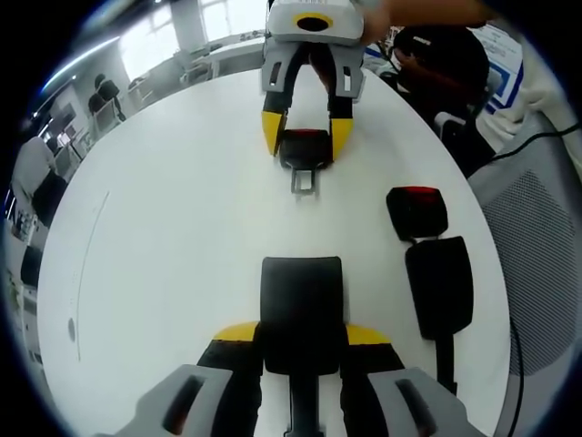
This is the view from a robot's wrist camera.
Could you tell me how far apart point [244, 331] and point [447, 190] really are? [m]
approximately 0.255 m
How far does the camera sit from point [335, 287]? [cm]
approximately 10.6 cm
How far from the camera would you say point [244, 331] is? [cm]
approximately 8.9 cm
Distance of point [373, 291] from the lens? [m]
approximately 0.137 m
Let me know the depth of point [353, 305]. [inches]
approximately 5.3 in
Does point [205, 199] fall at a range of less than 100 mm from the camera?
no
